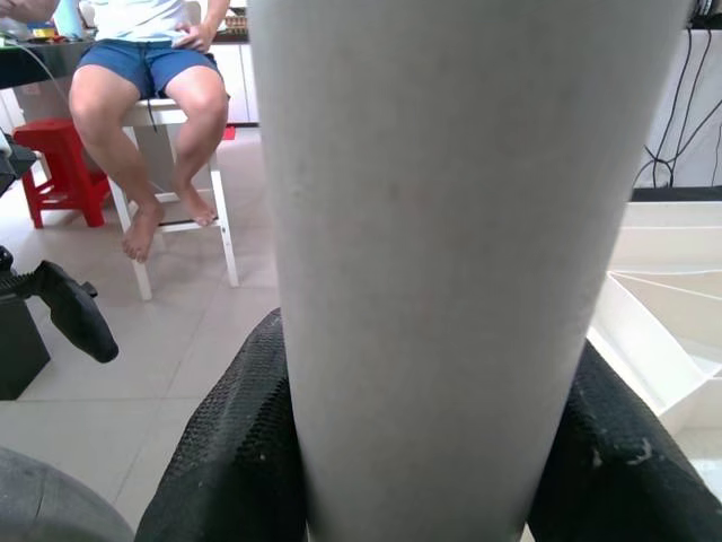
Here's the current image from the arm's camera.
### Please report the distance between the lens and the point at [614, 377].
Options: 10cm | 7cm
7cm

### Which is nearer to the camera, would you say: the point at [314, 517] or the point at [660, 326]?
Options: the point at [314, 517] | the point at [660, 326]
the point at [314, 517]

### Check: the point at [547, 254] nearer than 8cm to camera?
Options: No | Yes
Yes

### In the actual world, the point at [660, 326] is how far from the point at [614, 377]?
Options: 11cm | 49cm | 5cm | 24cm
24cm

